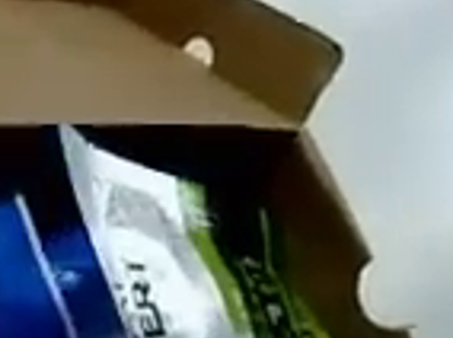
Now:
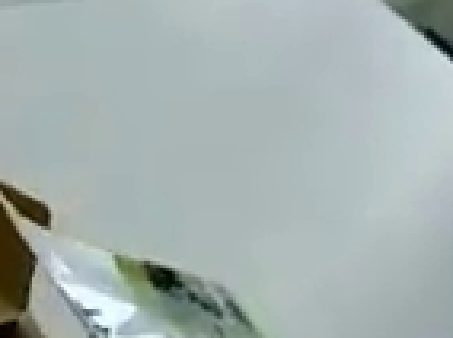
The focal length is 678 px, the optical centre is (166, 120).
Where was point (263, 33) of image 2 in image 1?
[403, 10]
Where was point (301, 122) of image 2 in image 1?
[427, 92]
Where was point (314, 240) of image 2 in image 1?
[431, 187]
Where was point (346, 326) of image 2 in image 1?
[448, 263]
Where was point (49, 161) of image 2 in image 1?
hidden
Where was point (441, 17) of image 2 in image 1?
out of view
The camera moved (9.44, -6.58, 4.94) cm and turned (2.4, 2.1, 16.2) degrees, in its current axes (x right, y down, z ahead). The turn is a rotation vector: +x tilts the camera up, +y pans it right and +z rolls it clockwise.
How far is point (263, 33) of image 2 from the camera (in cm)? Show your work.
Same point in image 1: (403, 10)
Lens distortion: too large to triangulate
Depth ≈ 64.6 cm
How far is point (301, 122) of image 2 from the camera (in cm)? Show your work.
Same point in image 1: (427, 92)
Lens distortion: too large to triangulate
Depth ≈ 55.3 cm
